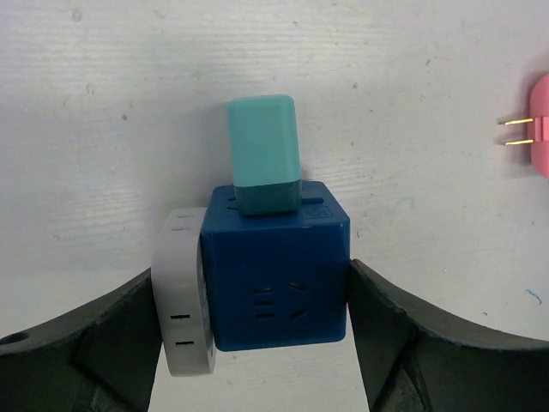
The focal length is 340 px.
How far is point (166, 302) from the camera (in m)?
0.120
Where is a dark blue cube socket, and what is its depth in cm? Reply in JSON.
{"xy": [279, 275], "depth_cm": 13.0}
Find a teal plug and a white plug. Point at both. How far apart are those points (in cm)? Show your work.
Teal plug: at (264, 154), depth ≈ 12.8 cm
White plug: at (182, 296), depth ≈ 12.0 cm
Gap in the image plane ≈ 6.0 cm
Depth gap = 12.8 − 12.0 = 0.8 cm
Total distance = √(gap in the image plane² + depth gap²) = √(6.0² + 0.8²) = 6.1 cm
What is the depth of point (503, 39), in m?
0.189
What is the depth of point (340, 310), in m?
0.138
